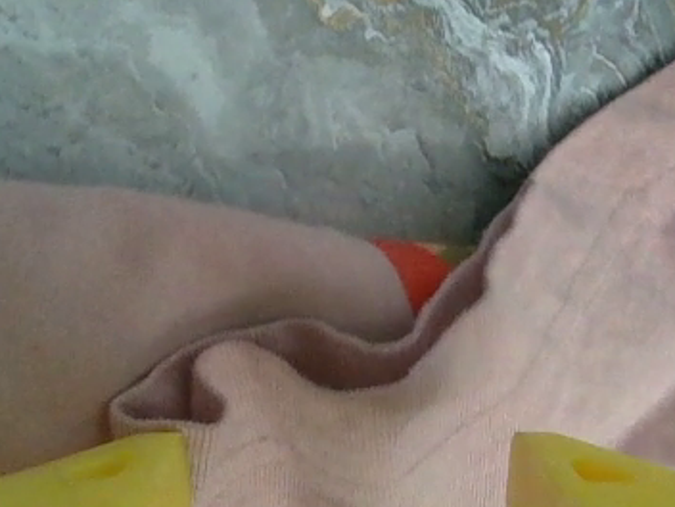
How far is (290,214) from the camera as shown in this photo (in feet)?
0.408

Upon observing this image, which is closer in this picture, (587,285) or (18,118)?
(18,118)

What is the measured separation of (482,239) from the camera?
140mm

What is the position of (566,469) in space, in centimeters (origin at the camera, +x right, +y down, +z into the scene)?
(2.4, 2.2, 8.0)

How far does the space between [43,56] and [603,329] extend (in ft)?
0.359

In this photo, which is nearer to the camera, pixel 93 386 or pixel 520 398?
pixel 93 386

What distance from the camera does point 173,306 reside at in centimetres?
10.9

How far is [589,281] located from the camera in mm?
145

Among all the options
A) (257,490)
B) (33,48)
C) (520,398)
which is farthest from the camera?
(520,398)

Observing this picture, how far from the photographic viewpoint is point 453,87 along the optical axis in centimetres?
13.2

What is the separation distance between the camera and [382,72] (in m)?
0.123

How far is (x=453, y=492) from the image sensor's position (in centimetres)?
13.2

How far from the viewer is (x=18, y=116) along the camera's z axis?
96 mm

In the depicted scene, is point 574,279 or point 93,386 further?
point 574,279

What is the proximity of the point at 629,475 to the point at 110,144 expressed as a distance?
77mm

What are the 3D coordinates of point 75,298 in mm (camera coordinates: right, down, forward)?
(-35, 6, 101)

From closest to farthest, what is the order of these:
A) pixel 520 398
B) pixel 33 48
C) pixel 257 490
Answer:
pixel 33 48
pixel 257 490
pixel 520 398

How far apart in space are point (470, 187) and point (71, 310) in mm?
77

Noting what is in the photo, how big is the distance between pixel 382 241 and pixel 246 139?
0.112 ft

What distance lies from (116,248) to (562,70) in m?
0.092

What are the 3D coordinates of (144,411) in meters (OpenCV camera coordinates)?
(-0.027, 0.022, 0.109)

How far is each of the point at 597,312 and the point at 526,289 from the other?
1.7cm

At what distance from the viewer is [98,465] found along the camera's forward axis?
0.083m
